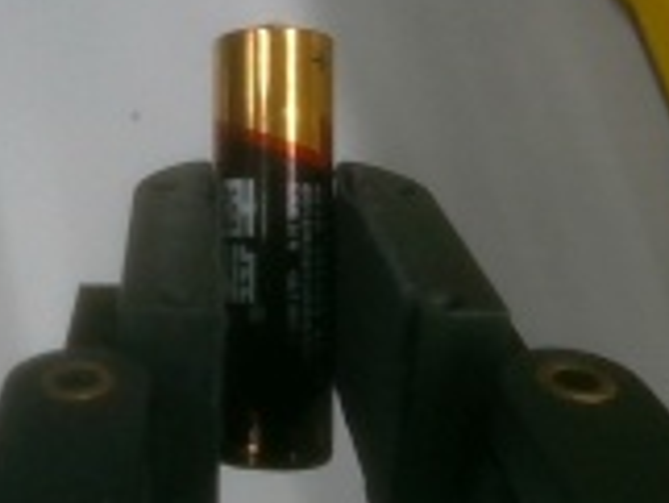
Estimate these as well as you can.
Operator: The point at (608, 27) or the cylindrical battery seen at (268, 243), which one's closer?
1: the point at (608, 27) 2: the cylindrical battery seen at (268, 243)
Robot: 2
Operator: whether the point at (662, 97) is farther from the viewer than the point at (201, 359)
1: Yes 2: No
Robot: 1
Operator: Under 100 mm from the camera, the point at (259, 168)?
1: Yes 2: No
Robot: 1
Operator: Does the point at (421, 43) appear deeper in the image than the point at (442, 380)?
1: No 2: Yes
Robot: 2
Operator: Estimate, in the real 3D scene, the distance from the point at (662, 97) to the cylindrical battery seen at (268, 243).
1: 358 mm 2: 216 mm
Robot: 2
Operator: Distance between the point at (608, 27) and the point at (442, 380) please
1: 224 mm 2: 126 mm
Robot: 1
